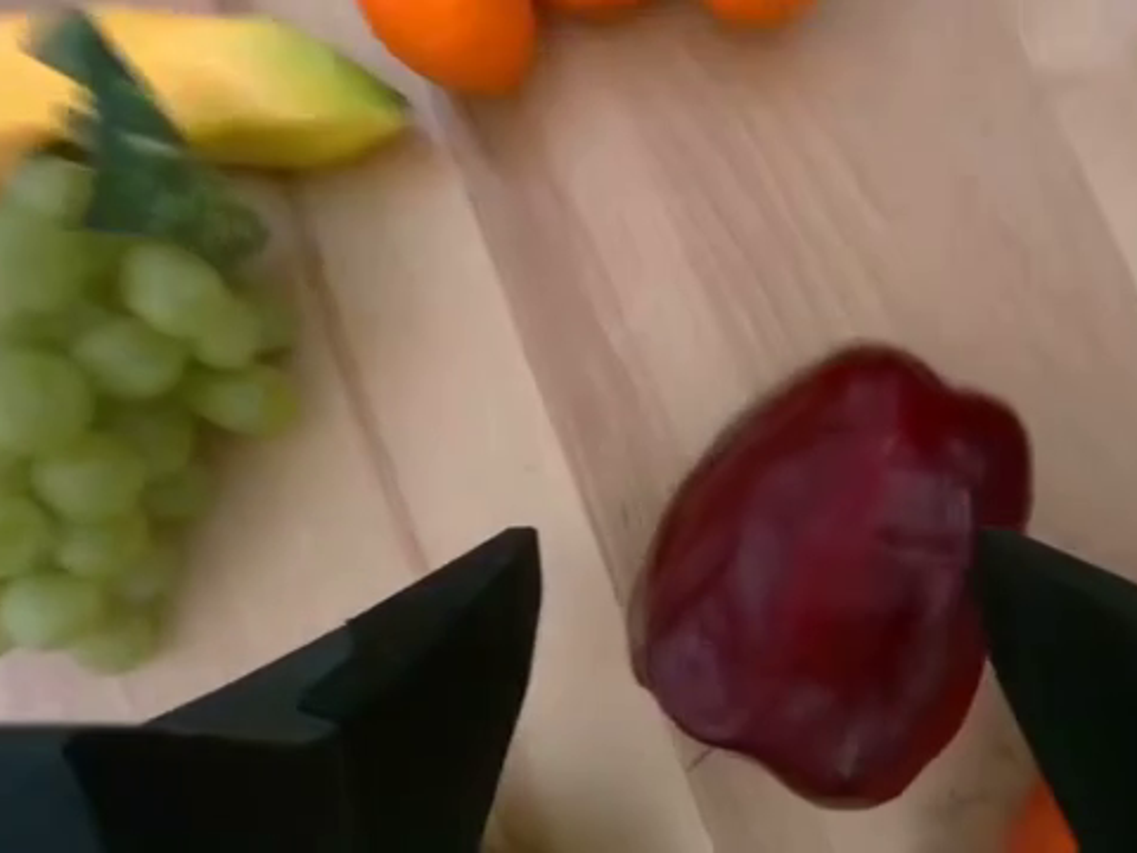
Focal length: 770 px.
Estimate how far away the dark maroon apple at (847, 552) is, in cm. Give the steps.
True size ≈ 7.8 cm
Edges: (743, 755), (937, 378)
Size in pixels = √((937 − 743)² + (755 − 378)²) = 424 px
Depth = focal length × true size / size in pixels = 770 × 7.8 / 424 = 14.2 cm
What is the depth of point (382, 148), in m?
0.20
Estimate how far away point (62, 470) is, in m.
0.15
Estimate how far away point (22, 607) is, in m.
0.16
